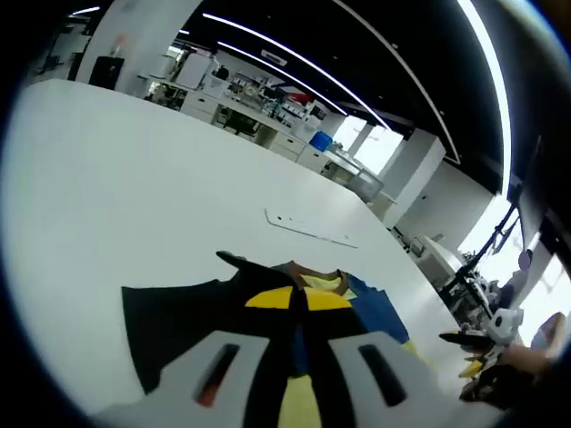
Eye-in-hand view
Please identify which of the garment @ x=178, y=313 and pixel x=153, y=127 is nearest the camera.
The garment @ x=178, y=313
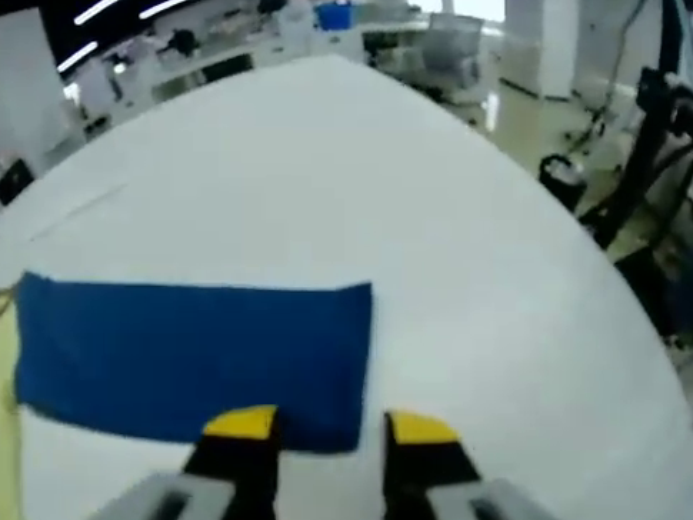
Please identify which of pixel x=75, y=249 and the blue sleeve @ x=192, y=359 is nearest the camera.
The blue sleeve @ x=192, y=359
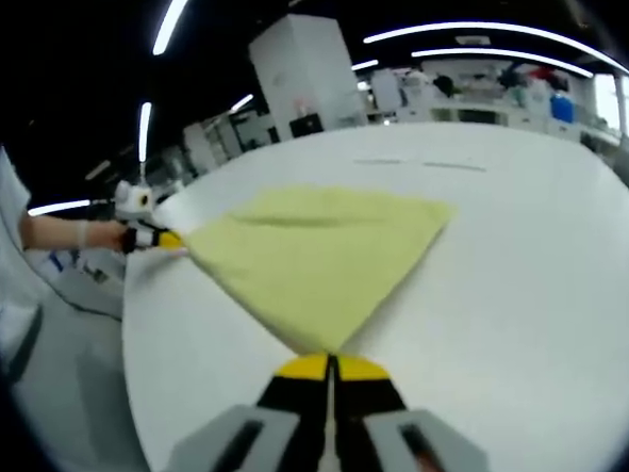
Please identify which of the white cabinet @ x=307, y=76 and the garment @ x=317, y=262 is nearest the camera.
The garment
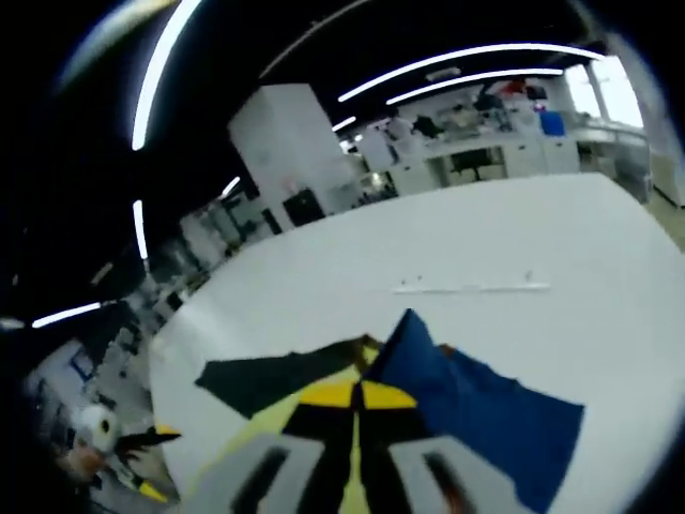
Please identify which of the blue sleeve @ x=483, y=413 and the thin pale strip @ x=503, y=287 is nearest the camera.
The blue sleeve
